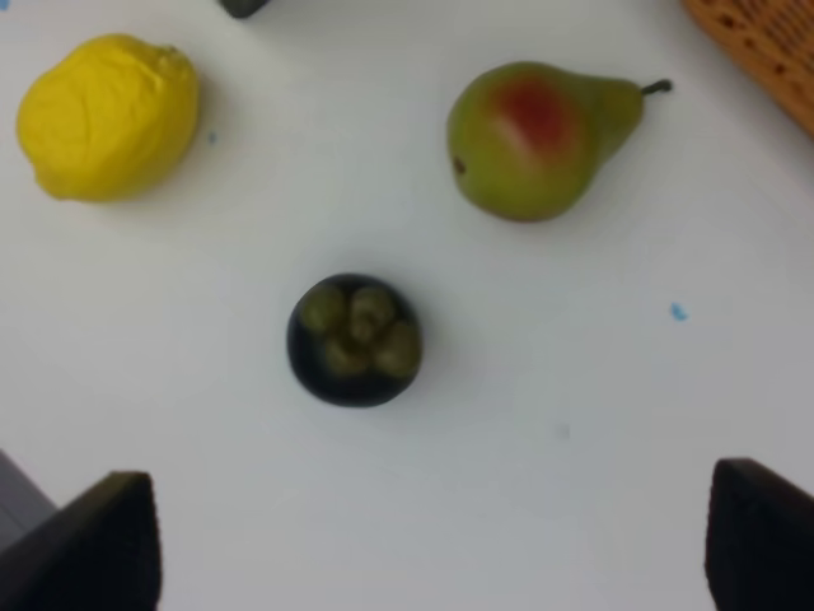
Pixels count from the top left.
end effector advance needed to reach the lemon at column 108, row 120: 23.2cm
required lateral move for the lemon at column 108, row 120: left
